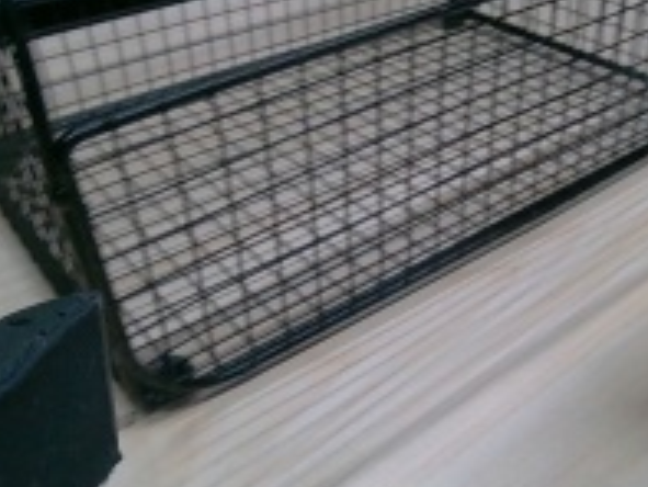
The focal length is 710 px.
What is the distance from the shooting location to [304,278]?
0.269 meters

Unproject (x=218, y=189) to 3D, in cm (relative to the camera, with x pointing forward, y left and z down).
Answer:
(32.4, 4.6, -2.4)

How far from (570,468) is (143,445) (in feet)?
0.410

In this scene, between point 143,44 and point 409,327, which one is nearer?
point 409,327

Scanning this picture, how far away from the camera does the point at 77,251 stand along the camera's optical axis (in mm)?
178

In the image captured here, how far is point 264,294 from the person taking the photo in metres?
0.263

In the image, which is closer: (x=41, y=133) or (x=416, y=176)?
(x=41, y=133)

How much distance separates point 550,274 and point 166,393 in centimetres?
14.6

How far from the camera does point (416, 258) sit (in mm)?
275

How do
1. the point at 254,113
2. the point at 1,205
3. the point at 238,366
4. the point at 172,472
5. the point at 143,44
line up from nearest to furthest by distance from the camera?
the point at 172,472, the point at 238,366, the point at 1,205, the point at 254,113, the point at 143,44

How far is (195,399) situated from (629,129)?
0.255m

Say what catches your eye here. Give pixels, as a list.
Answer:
- basket (340, 126)

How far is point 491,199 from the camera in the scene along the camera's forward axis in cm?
30.7

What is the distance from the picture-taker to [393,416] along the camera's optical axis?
21.6 cm

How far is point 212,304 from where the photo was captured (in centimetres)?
25.9

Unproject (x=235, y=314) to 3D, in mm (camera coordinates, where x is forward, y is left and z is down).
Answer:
(255, 31, 25)

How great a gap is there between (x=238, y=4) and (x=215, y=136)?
20.1 centimetres

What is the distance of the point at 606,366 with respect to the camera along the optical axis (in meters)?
0.227
